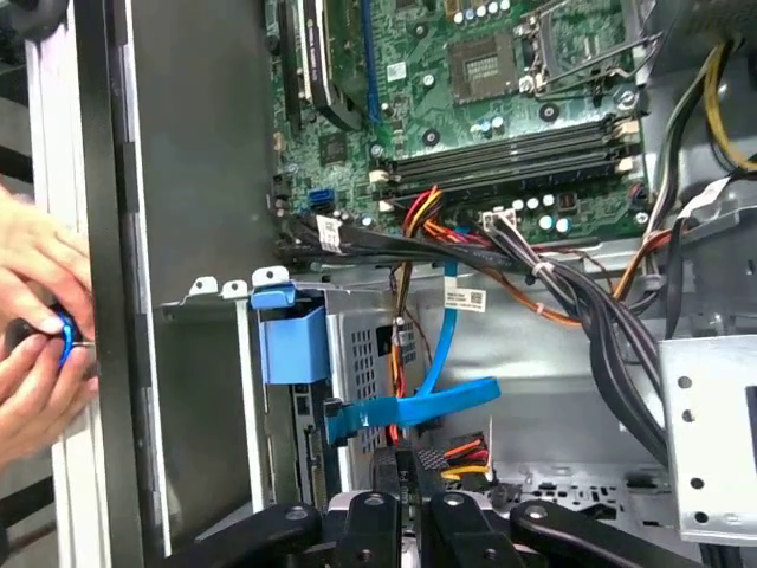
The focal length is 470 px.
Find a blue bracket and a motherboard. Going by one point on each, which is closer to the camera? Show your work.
Blue bracket: pixel (380, 413), depth: about 14.8 cm
Motherboard: pixel (500, 103), depth: about 29.8 cm
Compare the depths: 14.8 < 29.8
Answer: blue bracket
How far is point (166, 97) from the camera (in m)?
0.232
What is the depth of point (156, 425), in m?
0.200
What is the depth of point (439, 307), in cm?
32.7
